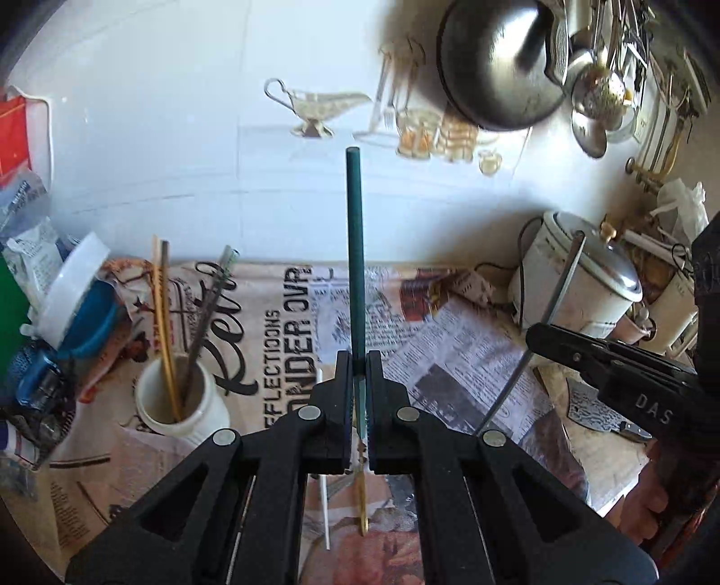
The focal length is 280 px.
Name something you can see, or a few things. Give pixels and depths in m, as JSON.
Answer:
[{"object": "thin green stick", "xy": [354, 252], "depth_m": 0.110}, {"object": "white cup", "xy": [180, 404], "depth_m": 0.232}]

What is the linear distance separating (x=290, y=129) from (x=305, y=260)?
0.213 meters

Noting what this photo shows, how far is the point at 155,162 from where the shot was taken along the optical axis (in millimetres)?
270

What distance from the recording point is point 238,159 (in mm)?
309

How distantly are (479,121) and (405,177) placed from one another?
13.9 cm

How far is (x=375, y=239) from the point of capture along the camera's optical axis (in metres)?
0.447

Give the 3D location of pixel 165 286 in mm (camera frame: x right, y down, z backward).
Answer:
(-195, -3, -226)

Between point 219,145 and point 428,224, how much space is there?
1.126 feet

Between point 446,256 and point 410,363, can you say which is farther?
point 446,256

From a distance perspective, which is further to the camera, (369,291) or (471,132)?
(369,291)

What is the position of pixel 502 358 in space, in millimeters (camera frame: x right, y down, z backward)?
(241, 117, -418)

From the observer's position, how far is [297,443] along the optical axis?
0.065m

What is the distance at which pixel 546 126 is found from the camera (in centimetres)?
33.4

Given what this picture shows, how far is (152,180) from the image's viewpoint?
286 millimetres

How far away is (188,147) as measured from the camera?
0.275m

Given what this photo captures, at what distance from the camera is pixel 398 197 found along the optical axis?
401 millimetres

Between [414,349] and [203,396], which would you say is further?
[414,349]

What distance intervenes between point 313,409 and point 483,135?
1.405ft
